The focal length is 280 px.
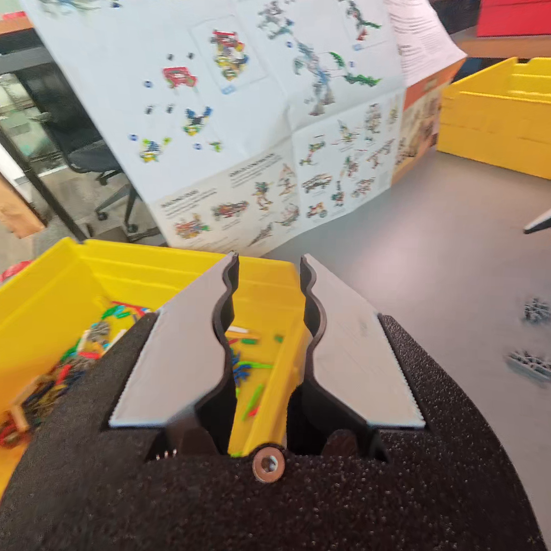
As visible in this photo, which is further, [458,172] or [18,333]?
[458,172]

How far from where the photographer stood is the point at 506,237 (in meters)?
0.364

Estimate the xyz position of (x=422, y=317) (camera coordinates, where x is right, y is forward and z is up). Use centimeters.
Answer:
(15.7, 29.9, -4.6)

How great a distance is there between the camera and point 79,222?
210.1 centimetres

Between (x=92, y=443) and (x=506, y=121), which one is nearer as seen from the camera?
(x=92, y=443)

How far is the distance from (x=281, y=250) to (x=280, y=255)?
11mm

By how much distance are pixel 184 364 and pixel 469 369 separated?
10.85 inches

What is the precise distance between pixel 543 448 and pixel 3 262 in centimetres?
259.6

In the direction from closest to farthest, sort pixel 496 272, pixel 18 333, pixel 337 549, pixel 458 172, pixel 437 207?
pixel 337 549 → pixel 18 333 → pixel 496 272 → pixel 437 207 → pixel 458 172

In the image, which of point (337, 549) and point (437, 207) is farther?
point (437, 207)

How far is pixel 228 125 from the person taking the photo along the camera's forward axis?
0.300 metres

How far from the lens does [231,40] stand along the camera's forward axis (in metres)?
0.301

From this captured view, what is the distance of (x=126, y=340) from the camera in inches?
3.30

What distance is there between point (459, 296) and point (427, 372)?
0.941 ft

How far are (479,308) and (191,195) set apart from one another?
0.323 metres

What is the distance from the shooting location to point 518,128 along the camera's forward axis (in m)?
0.429

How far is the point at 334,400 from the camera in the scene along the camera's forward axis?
6.7 centimetres

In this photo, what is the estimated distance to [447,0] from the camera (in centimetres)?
244.7

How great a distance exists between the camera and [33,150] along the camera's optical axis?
3.422m

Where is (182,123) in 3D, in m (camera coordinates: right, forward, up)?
(-0.094, 0.289, 0.152)

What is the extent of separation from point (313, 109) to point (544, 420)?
36.6cm

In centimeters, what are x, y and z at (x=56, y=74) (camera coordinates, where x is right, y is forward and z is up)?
(-121.8, 160.1, 110.7)

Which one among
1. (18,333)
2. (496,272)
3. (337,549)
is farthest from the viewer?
(496,272)
